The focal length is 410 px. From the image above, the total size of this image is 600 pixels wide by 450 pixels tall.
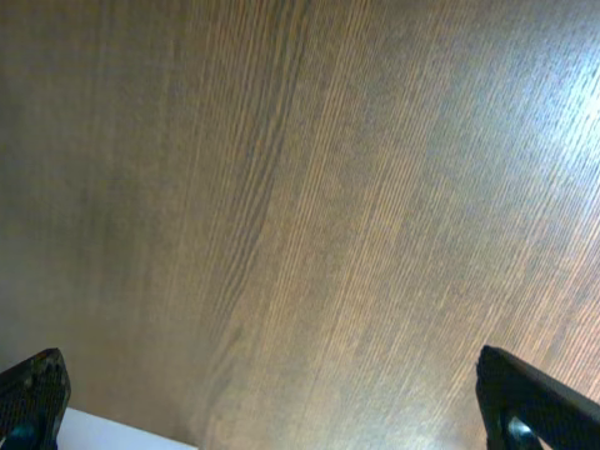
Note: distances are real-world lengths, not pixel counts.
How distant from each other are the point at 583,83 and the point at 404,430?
0.300 metres

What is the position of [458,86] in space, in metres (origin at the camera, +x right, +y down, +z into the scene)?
(0.106, -0.093, 0.282)

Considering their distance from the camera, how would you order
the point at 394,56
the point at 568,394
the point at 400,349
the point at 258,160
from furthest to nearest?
1. the point at 400,349
2. the point at 258,160
3. the point at 394,56
4. the point at 568,394

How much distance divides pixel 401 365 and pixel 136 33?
1.100 feet

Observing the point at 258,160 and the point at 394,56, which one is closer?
the point at 394,56

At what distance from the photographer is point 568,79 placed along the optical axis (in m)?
0.276

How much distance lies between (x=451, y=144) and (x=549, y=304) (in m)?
0.143

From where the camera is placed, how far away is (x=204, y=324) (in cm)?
35.3

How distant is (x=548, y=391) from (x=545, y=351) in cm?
30.1

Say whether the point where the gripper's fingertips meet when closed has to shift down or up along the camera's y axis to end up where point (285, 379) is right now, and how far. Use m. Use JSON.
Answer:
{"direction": "down", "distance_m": 0.103}

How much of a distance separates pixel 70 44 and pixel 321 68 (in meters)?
0.194

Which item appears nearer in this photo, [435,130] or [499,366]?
[499,366]

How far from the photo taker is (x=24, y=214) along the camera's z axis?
1.115ft

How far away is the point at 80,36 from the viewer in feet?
0.959

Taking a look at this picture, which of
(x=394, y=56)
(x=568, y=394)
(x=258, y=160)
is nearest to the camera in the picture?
(x=568, y=394)

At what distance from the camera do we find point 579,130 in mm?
284

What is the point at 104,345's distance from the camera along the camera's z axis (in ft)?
1.217

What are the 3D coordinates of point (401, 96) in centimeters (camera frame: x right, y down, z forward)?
(7.0, -8.9, 28.7)

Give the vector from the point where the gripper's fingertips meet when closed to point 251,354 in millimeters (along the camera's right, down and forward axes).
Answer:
(-34, 80, 263)

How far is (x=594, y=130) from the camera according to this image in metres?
0.284

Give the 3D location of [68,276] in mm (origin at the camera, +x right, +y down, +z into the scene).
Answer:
(-213, 48, 353)

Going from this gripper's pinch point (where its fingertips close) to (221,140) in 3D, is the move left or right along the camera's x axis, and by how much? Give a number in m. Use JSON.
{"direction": "left", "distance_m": 0.051}

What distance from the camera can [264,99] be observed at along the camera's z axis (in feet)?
0.967

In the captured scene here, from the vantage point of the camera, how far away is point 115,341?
0.368 m

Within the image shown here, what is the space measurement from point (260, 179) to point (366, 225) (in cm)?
8.8

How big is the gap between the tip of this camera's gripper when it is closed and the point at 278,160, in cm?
22.8
